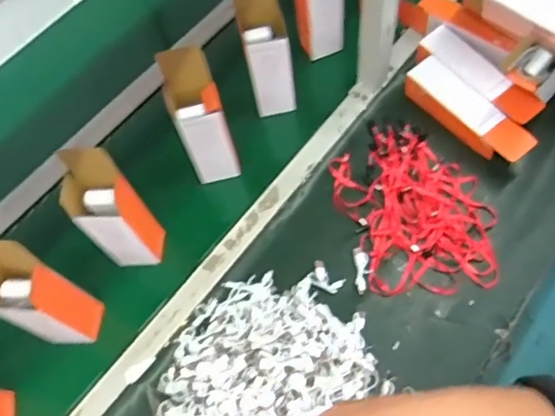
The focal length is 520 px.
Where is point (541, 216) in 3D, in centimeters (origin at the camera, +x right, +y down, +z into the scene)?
(47.9, 1.5, 88.6)

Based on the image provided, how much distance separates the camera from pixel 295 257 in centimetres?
86.0

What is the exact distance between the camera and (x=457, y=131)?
0.869 m

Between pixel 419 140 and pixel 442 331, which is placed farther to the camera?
pixel 419 140

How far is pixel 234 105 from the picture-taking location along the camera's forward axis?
1008 mm

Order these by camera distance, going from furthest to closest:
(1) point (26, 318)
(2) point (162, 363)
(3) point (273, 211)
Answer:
(3) point (273, 211) > (2) point (162, 363) > (1) point (26, 318)

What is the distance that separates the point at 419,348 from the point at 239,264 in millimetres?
310

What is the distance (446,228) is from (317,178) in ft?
0.750

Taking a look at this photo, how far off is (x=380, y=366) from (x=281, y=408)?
0.155 metres

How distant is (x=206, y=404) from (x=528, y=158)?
67.2 cm

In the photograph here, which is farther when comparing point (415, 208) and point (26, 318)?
point (415, 208)

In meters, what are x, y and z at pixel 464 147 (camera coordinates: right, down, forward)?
(0.338, -0.109, 0.899)

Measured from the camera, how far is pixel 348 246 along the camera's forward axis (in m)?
0.848

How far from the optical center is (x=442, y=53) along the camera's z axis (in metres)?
0.910

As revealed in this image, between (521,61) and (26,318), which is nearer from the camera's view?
(26,318)

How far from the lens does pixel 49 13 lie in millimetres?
406

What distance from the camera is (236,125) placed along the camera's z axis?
3.314ft

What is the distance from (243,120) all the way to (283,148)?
95 millimetres

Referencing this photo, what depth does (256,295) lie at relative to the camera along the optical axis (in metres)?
0.795

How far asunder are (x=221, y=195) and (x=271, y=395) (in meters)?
0.459

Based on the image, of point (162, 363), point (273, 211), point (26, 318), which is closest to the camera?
point (26, 318)

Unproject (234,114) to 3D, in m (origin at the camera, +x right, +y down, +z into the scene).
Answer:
(-0.076, -0.176, 1.008)

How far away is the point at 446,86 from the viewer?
875mm
